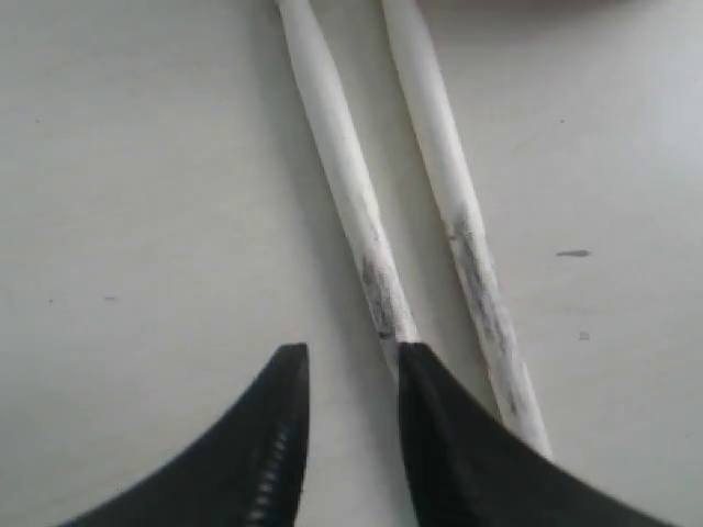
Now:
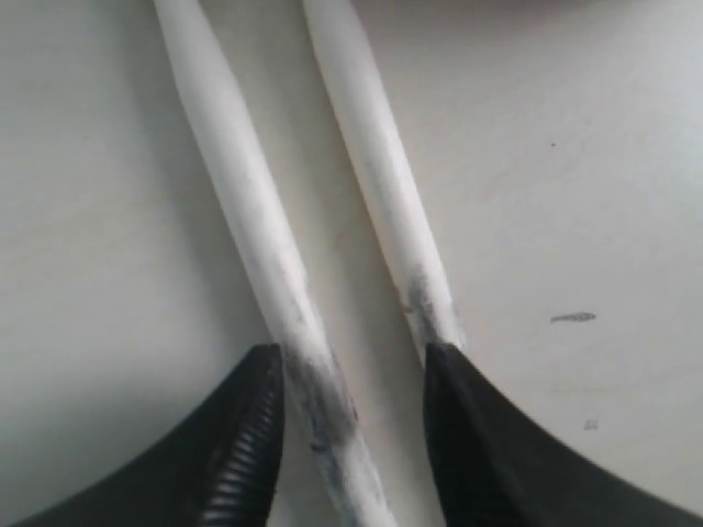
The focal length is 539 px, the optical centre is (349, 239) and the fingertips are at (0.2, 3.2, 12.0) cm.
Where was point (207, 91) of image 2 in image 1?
[314, 72]
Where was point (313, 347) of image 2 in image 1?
[385, 260]
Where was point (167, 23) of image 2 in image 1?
[287, 21]
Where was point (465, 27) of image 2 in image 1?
[503, 28]
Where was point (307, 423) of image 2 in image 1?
[377, 316]
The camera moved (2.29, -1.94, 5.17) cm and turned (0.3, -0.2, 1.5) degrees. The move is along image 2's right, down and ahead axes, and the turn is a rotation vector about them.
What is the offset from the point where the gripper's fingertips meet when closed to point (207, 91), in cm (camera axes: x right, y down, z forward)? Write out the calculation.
In image 1: (314, 72)
Lens distortion: small
Corrected for the turn = (314, 72) rotated by (-0.3, 0.2, -1.5) degrees = (312, 76)
Parallax in x = 312 − 207 = 105 px
Pixels from centre = 312 − 349 = -37 px
Depth = (focal length × move right − pixels from centre × move ahead) ÷ parallax = (539 × 2.29 − (-37) × 5.17) ÷ 105 = (1234.31 − (-191.29)) ÷ 105 = 1425.6 ÷ 105 = 13.6 cm
Right of the camera = (x − centre x) × depth ÷ focal length = (207 − 349) × 13.6 ÷ 539 = -3.6 cm
Down from the camera = (y − centre y) × depth ÷ focal length = (91 − 239) × 13.6 ÷ 539 = -3.7 cm
Offset = (right, down, depth) − fingertips = (-3.6, -3.7, 13.6) − (0.2, 3.2, 12.0) = (-3.8, -6.9, 1.6) cm
Would closing now pinch that exact spot? no
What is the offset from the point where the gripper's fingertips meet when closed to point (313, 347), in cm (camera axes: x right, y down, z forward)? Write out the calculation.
In image 1: (385, 260)
Lens distortion: small
Corrected for the turn = (385, 260) rotated by (-0.3, 0.2, -1.5) degrees = (387, 262)
Parallax in y = 262 − 347 = -85 px
Pixels from centre = 262 − 239 = 23 px
Depth = (focal length × move down − pixels from centre × move ahead) ÷ parallax = (539 × (-1.94) − 23 × 5.17) ÷ (-85) = (-1045.66 − 118.91) ÷ (-85) = -1164.57 ÷ (-85) = 13.7 cm
Right of the camera = (x − centre x) × depth ÷ focal length = (313 − 349) × 13.7 ÷ 539 = -0.9 cm
Down from the camera = (y − centre y) × depth ÷ focal length = (347 − 239) × 13.7 ÷ 539 = 2.7 cm
Offset = (right, down, depth) − fingertips = (-0.9, 2.7, 13.7) − (0.2, 3.2, 12.0) = (-1.1, -0.5, 1.7) cm
Would closing now pinch that exact spot? no
